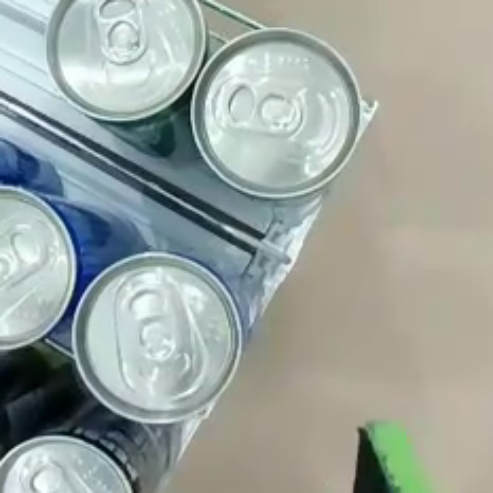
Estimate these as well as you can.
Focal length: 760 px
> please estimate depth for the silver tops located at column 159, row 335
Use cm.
22.6
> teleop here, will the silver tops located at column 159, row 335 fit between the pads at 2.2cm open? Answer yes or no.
No.
